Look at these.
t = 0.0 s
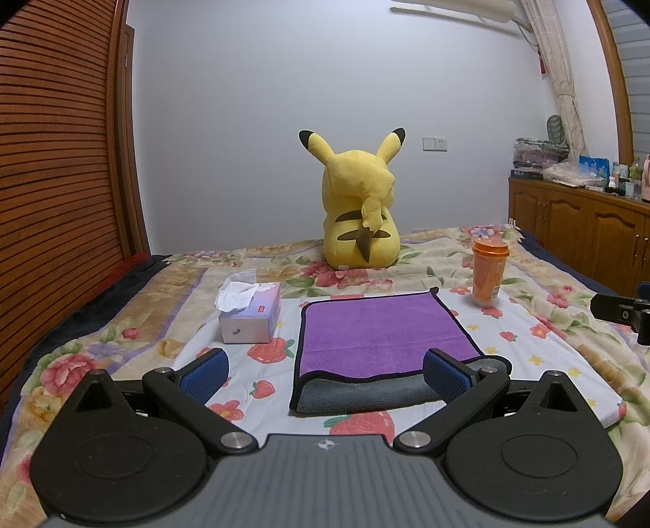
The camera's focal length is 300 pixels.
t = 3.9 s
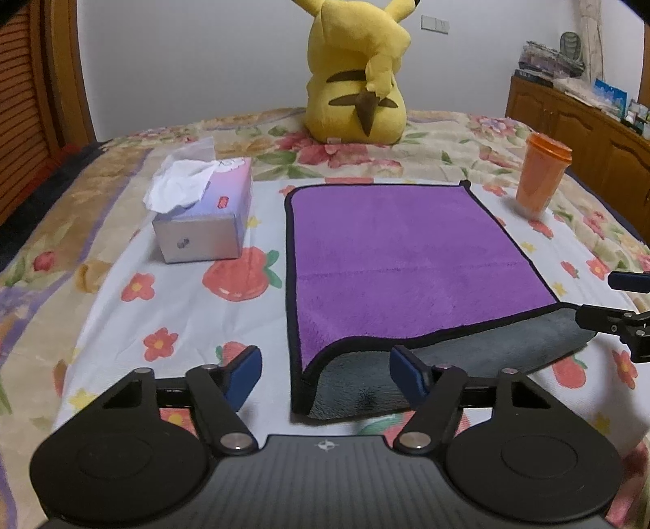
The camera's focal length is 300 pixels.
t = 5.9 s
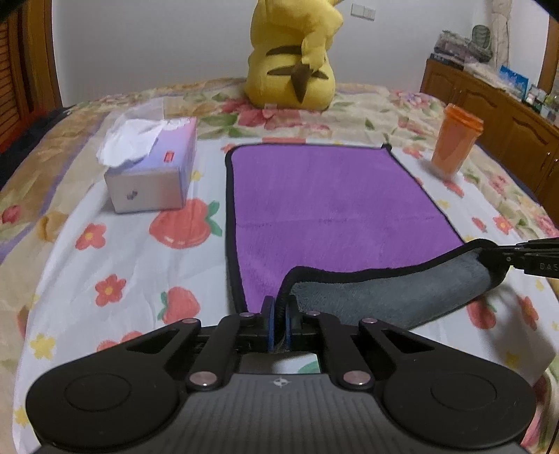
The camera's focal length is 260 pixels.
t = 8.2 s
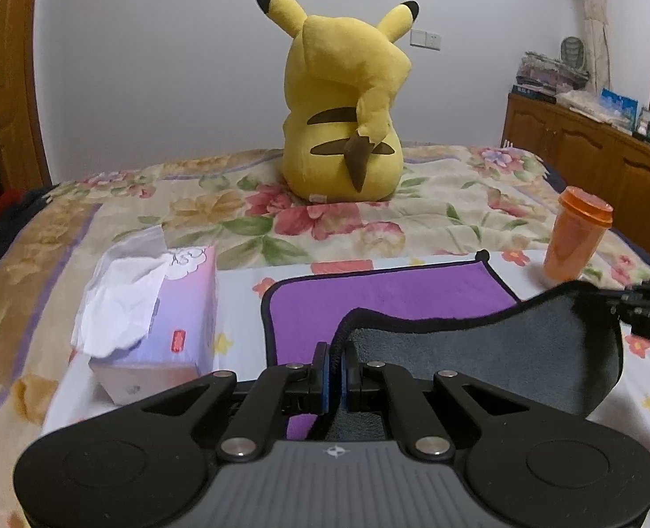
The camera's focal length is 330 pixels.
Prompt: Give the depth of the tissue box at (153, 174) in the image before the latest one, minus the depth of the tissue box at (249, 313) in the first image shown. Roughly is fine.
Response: -27 centimetres

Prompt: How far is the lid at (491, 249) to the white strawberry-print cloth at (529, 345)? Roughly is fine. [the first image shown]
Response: roughly 21 centimetres

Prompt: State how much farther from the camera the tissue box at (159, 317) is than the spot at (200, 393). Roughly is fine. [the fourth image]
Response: roughly 15 centimetres

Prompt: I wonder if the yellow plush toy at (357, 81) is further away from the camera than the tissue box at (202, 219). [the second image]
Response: yes

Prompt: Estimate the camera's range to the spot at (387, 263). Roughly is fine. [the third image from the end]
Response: roughly 31 centimetres

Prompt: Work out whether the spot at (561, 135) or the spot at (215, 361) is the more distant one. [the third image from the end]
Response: the spot at (561, 135)

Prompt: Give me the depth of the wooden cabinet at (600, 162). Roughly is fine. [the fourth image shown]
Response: roughly 103 centimetres

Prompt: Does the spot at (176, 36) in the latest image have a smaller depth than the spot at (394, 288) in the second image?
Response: no

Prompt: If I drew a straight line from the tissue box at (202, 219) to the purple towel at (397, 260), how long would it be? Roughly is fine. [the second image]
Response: roughly 20 centimetres

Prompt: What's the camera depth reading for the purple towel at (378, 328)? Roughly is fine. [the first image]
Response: roughly 54 centimetres

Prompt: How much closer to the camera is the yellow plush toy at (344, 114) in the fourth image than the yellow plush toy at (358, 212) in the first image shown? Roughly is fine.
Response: 33 centimetres

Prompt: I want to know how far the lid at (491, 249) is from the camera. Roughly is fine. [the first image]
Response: roughly 55 centimetres

